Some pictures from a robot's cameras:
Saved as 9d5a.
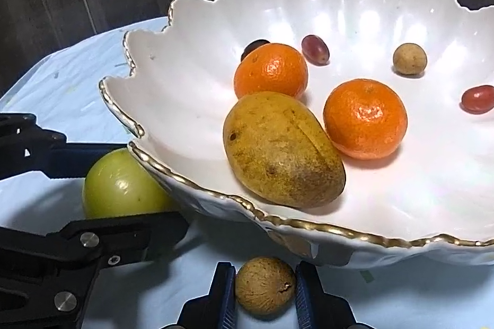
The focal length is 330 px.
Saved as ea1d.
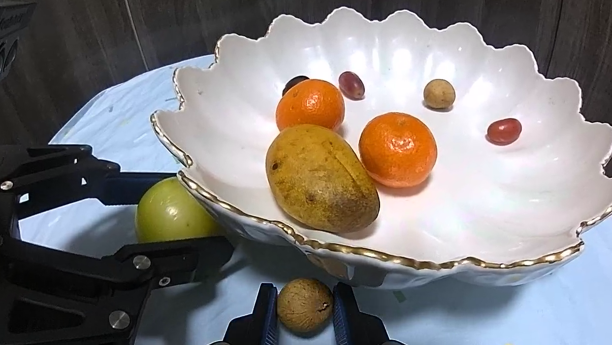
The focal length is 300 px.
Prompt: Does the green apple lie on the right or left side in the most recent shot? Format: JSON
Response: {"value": "left"}

